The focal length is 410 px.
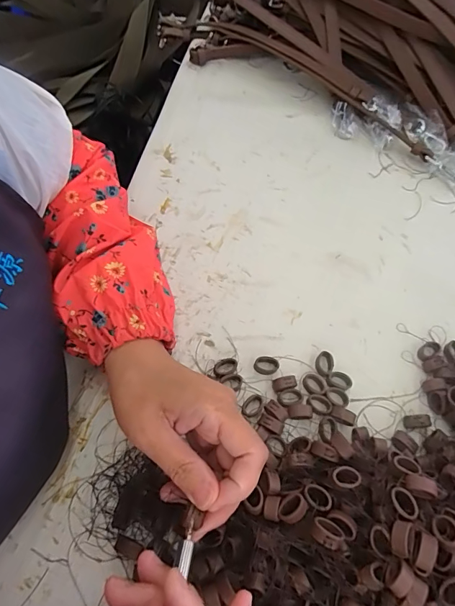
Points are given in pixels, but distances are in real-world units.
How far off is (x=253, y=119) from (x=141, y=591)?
0.483 m

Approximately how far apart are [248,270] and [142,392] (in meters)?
0.192

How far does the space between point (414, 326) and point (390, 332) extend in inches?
0.99

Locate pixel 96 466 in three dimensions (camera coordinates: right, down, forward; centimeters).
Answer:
(-10.2, 12.8, 31.8)

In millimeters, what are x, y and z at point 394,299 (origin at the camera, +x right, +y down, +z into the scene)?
(167, -4, 409)

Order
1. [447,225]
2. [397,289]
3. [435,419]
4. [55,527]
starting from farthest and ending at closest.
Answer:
[447,225] → [397,289] → [435,419] → [55,527]

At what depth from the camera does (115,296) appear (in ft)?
0.969

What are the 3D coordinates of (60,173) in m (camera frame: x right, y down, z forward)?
(-0.131, -0.101, 0.319)

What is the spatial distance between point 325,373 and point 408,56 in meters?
0.405

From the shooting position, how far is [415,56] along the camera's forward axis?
0.489 meters

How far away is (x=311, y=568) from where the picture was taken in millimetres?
274

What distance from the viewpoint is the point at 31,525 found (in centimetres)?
29.7

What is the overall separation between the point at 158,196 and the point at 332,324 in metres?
0.226

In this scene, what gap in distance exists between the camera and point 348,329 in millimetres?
390

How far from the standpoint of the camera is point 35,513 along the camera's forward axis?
0.983 ft

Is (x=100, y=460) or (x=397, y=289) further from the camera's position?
(x=397, y=289)

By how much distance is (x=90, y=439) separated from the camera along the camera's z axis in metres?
0.326

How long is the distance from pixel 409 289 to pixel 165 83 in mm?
661

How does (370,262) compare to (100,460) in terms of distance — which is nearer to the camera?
(100,460)

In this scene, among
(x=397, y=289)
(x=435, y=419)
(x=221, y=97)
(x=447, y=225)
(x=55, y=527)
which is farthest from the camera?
(x=221, y=97)

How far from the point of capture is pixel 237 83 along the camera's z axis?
53.0cm

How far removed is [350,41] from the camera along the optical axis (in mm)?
511

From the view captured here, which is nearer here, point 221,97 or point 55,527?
point 55,527
